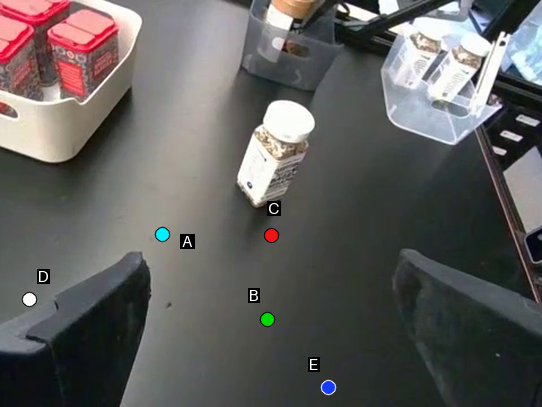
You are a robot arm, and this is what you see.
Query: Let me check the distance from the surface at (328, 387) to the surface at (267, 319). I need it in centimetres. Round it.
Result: Approximately 7cm
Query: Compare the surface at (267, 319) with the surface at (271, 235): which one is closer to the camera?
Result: The surface at (267, 319)
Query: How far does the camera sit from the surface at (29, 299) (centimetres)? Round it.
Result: Approximately 27cm
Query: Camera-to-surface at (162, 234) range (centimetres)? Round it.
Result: Approximately 34cm
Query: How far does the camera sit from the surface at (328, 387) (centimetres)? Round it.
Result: Approximately 30cm
